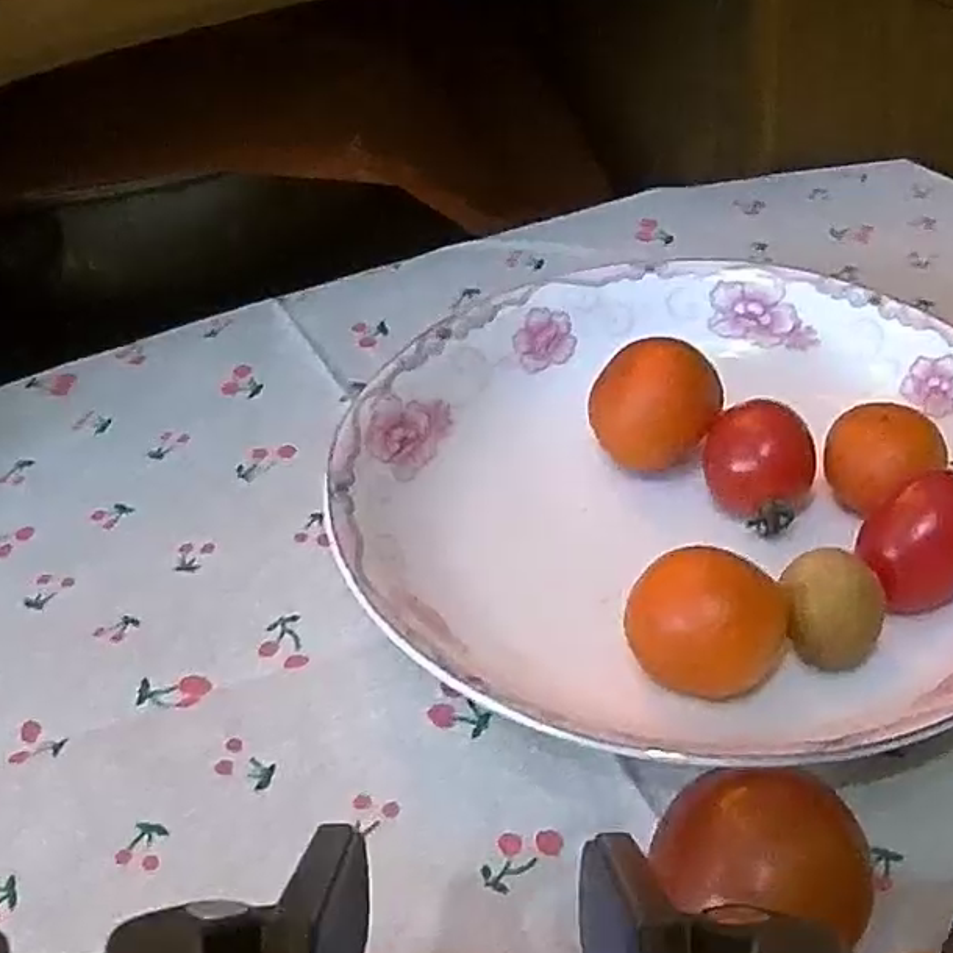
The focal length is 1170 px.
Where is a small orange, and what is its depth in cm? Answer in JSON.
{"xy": [708, 619], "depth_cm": 23.4}
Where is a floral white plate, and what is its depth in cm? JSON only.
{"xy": [491, 535], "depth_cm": 28.8}
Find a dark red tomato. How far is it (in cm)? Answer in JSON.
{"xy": [933, 541], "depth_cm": 24.7}
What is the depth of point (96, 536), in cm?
31.2
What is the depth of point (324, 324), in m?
0.381
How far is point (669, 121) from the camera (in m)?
0.515
